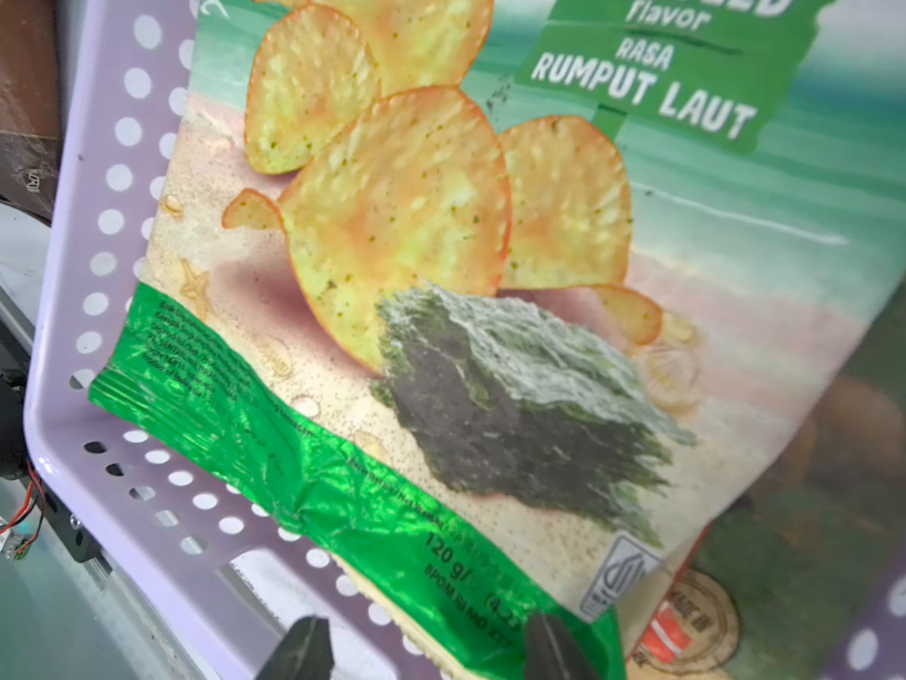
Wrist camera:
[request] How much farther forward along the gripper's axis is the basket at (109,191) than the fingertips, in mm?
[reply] 122 mm
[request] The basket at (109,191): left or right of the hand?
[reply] left
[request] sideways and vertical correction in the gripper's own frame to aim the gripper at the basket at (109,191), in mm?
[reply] left 118 mm and up 61 mm
